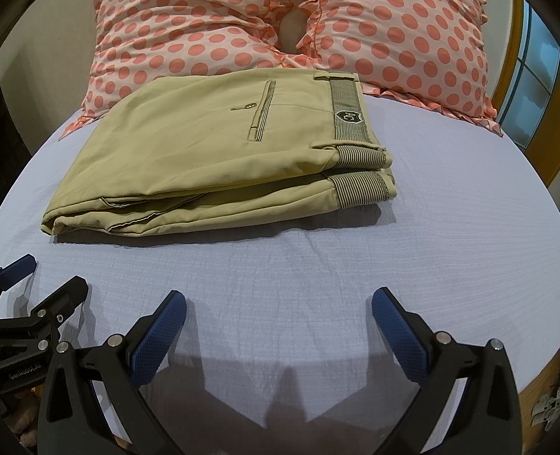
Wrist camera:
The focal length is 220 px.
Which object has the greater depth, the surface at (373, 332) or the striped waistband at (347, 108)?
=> The striped waistband at (347, 108)
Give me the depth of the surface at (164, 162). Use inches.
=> 5.5 inches
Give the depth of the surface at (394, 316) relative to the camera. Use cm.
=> 8.3 centimetres
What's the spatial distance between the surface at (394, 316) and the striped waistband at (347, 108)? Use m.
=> 0.190 metres
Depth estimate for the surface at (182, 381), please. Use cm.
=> 8.7 centimetres
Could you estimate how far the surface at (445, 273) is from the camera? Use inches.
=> 4.6 inches
